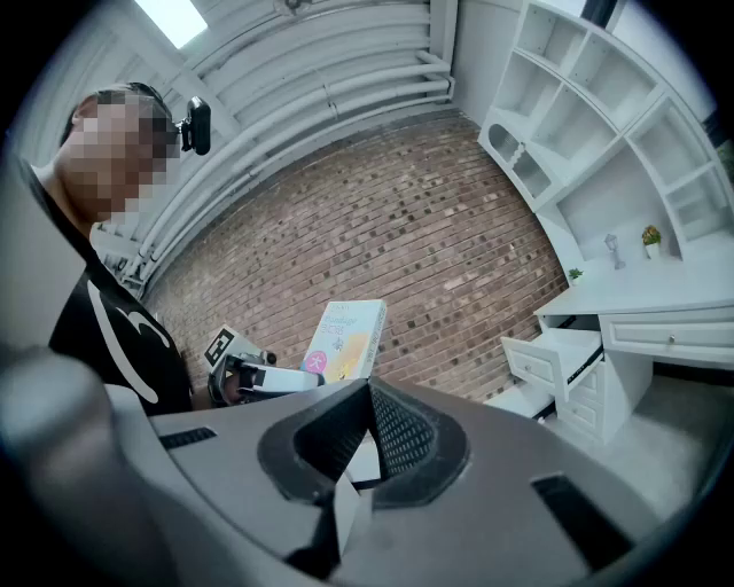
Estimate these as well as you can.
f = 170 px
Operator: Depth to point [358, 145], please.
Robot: 113.3cm.
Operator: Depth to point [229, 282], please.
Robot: 114.5cm.
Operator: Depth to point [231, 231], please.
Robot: 121.3cm.
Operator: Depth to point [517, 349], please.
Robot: 60.4cm.
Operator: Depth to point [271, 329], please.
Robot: 104.4cm.
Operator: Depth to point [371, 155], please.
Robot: 110.0cm.
